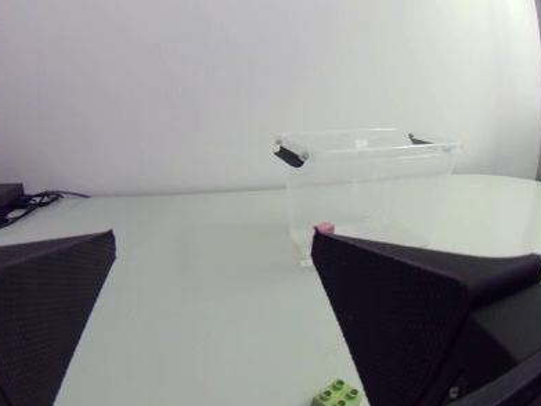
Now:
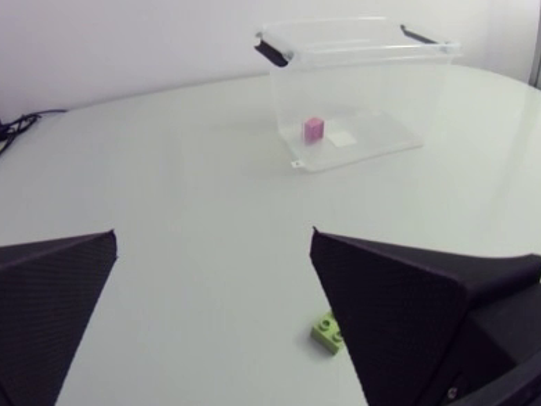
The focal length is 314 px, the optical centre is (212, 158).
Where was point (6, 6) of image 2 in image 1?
[49, 83]
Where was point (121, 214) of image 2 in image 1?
[127, 289]
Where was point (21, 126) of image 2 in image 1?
[43, 200]
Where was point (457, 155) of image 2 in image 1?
[462, 251]
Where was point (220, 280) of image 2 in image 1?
[222, 357]
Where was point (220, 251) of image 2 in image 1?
[225, 332]
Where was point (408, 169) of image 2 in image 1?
hidden
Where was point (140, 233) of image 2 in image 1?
[147, 309]
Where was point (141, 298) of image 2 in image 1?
[140, 364]
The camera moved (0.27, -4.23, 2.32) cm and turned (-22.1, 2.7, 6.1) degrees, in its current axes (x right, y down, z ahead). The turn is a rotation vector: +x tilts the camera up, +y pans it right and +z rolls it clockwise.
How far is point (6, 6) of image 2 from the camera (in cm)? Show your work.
Same point in image 1: (49, 83)
Lens distortion: too large to triangulate
Estimated depth: about 57.3 cm
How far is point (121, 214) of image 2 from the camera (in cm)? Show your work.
Same point in image 1: (127, 289)
Lens distortion: too large to triangulate
Estimated depth: about 40.4 cm
